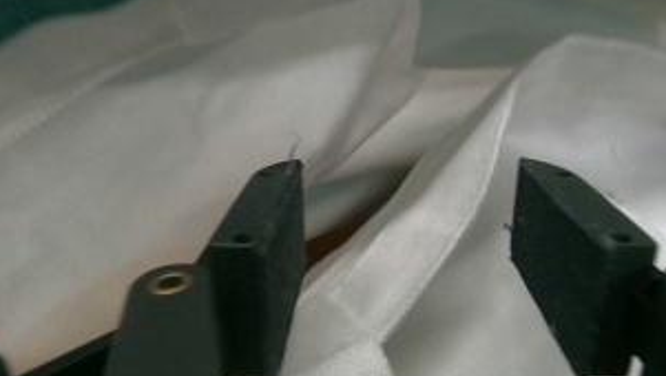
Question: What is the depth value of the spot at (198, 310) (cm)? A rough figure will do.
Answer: 6 centimeters

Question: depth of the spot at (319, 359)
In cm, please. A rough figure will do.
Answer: 8 centimeters

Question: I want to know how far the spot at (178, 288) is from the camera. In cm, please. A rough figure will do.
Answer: 6 centimeters

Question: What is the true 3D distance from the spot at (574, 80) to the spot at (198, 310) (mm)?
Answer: 130 millimeters

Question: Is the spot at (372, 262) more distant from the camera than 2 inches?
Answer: yes

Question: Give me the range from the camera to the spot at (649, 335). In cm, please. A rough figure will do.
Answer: 6 centimeters

